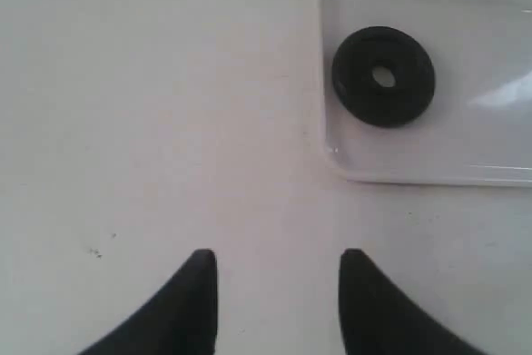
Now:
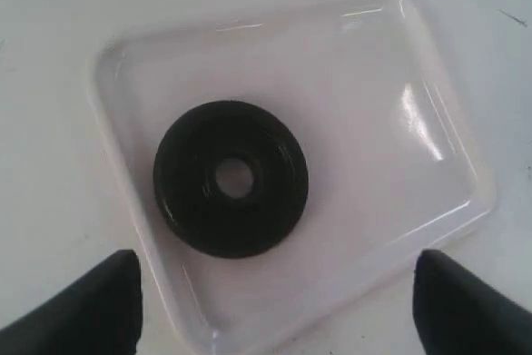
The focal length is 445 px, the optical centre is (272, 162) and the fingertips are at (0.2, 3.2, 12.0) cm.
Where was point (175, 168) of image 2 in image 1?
[349, 55]
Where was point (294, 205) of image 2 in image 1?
[419, 106]
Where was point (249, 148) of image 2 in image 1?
[399, 61]
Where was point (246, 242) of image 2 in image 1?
[379, 115]
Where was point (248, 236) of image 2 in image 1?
[381, 113]
